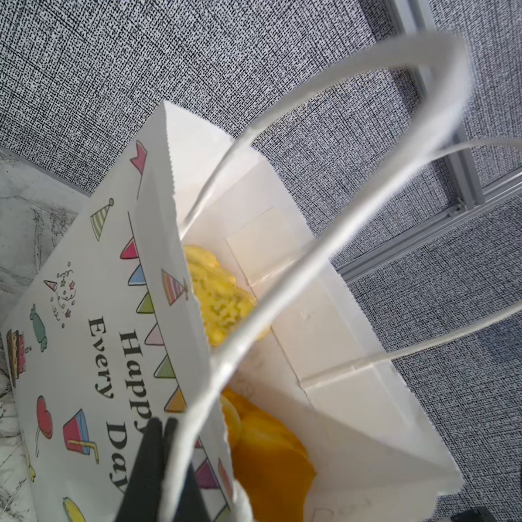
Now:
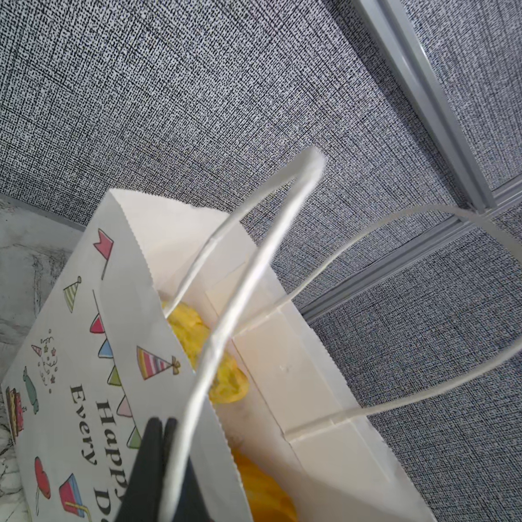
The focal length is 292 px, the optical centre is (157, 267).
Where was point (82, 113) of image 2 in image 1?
[93, 65]
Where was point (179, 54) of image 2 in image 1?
[197, 11]
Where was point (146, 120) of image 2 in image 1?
[158, 80]
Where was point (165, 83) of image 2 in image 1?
[180, 42]
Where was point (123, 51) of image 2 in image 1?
[141, 1]
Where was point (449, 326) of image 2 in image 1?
[433, 316]
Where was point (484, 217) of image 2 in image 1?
[472, 213]
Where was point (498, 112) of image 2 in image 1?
[495, 106]
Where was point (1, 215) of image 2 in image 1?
[1, 166]
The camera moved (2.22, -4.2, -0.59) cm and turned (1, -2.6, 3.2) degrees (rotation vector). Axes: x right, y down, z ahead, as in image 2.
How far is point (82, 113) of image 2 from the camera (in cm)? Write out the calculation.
Match in image 1: (93, 65)
Lens distortion: small, but non-square pixels can throw off triangulation
Depth by eye ≈ 41.0 cm
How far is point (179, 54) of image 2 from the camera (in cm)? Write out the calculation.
Match in image 1: (197, 11)
Lens distortion: small, but non-square pixels can throw off triangulation
Depth by eye ≈ 37.7 cm
